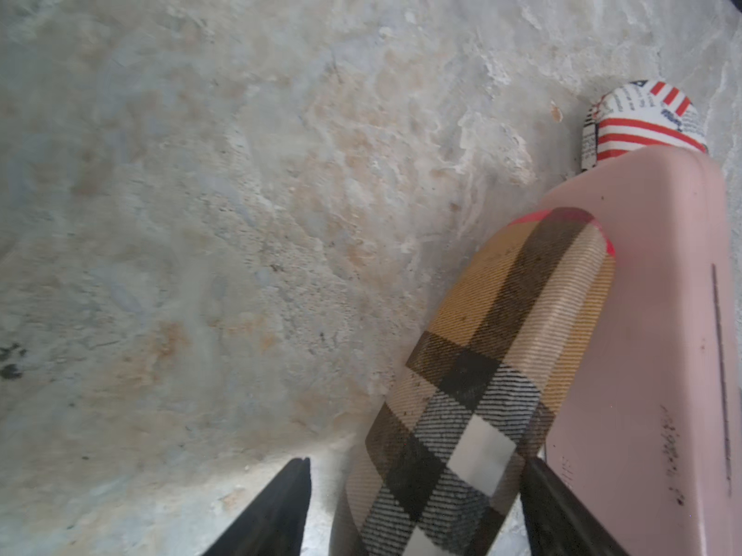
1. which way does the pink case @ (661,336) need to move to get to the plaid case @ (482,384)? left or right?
left
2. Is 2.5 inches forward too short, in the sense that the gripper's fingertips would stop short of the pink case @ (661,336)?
No
